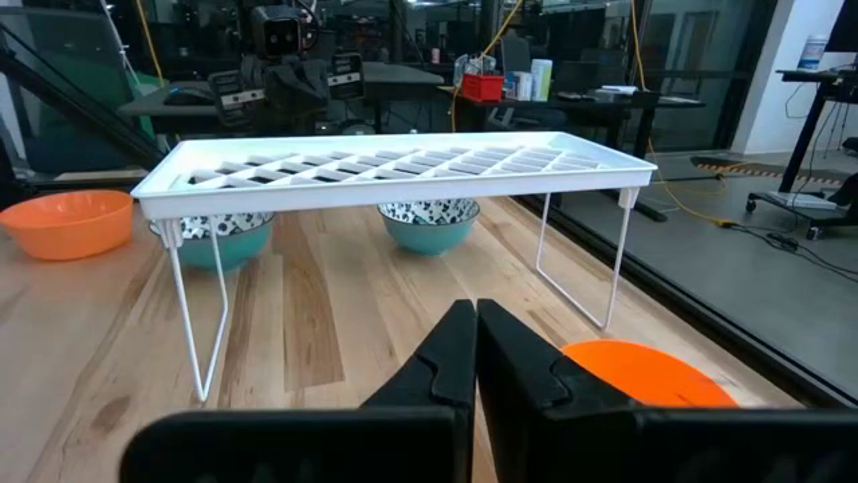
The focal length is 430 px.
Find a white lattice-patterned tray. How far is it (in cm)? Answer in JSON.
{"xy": [219, 176], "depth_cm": 30.2}
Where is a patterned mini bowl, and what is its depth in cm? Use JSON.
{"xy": [426, 226], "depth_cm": 47.5}
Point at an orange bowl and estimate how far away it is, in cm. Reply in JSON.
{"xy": [67, 226], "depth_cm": 46.0}
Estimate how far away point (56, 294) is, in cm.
41.4
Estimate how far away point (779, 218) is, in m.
3.24
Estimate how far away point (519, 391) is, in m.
0.07
